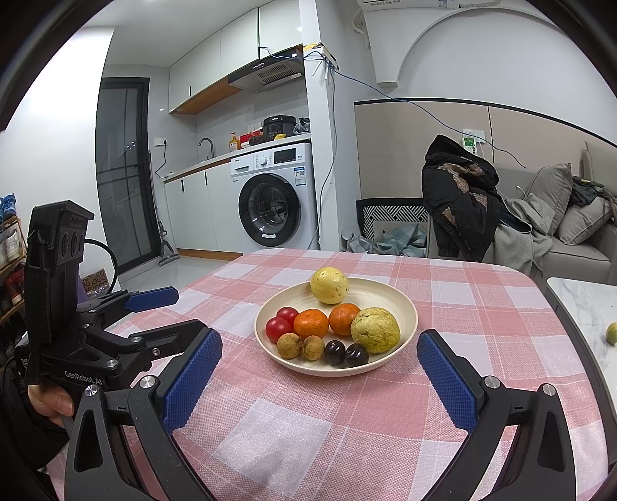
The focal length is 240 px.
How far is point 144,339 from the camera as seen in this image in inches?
4.12

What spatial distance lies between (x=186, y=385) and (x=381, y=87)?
1948 mm

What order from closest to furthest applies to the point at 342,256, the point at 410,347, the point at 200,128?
the point at 410,347
the point at 342,256
the point at 200,128

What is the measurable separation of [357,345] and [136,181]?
8.256 ft

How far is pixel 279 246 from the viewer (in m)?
1.468

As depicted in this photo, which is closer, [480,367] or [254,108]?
[480,367]

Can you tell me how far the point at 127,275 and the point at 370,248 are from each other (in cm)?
219.5

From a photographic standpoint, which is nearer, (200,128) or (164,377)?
(164,377)

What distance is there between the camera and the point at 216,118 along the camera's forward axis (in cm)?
197.8

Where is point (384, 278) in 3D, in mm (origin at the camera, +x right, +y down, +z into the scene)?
(118, 21, 414)

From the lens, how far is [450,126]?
1.231 metres

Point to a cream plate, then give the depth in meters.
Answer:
(400, 304), 0.293 meters

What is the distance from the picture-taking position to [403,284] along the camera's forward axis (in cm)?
38.3

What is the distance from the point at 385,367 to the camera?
22.0cm

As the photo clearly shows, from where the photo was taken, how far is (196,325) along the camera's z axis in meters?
0.131

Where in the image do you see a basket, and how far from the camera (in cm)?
(393,219), 163.3 cm

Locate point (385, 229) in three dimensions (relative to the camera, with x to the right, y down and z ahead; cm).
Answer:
(48.6, -27.7, 168.2)

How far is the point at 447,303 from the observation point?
312 millimetres

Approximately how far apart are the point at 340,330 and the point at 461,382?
0.663ft

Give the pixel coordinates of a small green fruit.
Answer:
(612,333)
